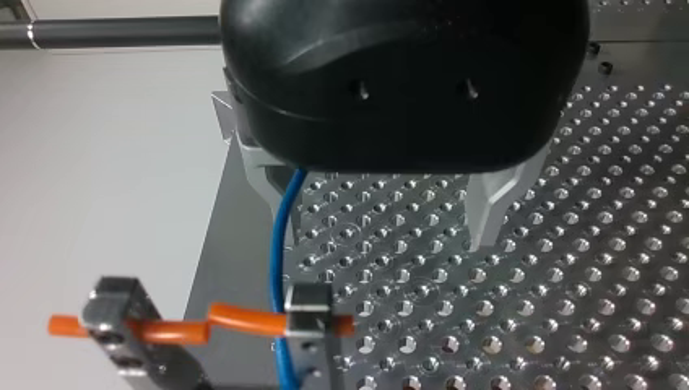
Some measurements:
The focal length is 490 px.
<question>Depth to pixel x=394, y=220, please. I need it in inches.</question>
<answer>Roughly 11.6 in</answer>
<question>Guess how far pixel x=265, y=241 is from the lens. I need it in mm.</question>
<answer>Roughly 285 mm</answer>
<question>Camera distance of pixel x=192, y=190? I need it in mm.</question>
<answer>Roughly 326 mm</answer>
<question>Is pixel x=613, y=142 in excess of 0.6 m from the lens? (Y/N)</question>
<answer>N</answer>
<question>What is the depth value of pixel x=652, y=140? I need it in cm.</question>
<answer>Roughly 33.3 cm</answer>
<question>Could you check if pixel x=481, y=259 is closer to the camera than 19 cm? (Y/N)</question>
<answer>N</answer>
